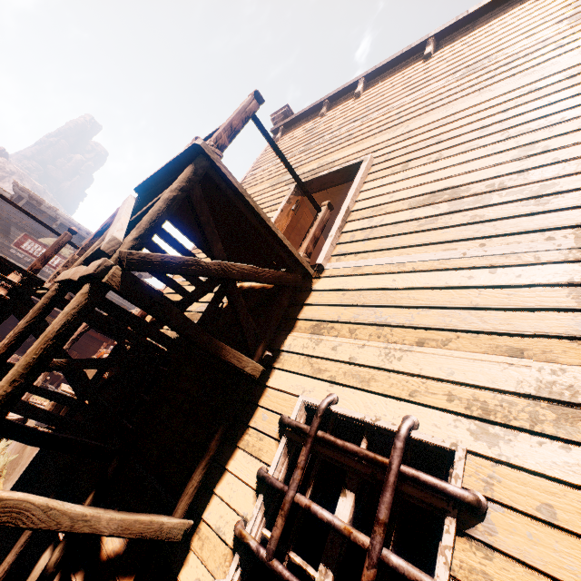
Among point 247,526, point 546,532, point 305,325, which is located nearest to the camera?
point 546,532

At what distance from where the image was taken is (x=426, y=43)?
6238mm

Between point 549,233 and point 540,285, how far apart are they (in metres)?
0.53

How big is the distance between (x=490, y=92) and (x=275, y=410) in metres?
5.01

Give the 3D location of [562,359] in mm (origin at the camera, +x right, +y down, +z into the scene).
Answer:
(1723, 440, 1841)

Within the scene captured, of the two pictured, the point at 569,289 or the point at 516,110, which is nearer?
the point at 569,289

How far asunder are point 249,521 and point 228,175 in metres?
3.03

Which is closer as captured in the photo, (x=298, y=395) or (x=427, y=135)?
(x=298, y=395)

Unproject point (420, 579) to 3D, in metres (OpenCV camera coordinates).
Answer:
(0.69, 1.53, 1.54)

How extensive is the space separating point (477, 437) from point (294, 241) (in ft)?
15.2

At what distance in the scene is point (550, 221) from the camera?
241 cm

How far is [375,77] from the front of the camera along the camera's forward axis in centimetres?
718

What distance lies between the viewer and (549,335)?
194 cm

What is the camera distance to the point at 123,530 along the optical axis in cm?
214

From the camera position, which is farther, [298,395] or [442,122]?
[442,122]

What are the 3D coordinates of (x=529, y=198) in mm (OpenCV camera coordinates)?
(2192, -844, 2662)

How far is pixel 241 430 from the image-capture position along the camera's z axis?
3.02 m

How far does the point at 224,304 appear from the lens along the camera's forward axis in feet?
15.9

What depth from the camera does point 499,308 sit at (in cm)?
223

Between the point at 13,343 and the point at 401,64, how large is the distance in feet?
28.5

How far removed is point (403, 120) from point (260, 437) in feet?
17.6

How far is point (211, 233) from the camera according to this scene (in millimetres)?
2777

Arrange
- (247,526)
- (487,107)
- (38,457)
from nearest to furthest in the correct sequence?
(247,526), (487,107), (38,457)
